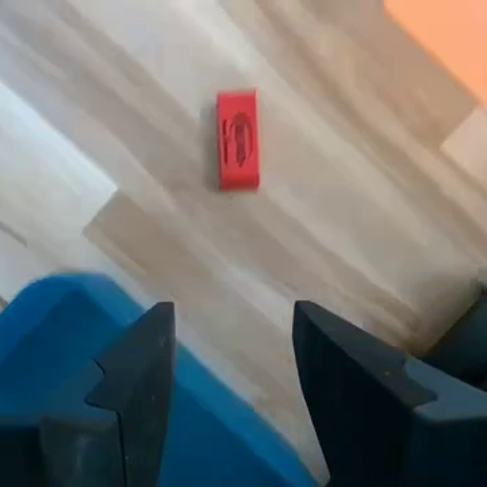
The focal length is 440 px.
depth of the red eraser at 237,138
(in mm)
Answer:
226 mm, roughly.
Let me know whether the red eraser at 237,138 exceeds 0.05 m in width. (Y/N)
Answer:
N
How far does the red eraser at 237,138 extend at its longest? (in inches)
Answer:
Around 2.0 in, longest side.
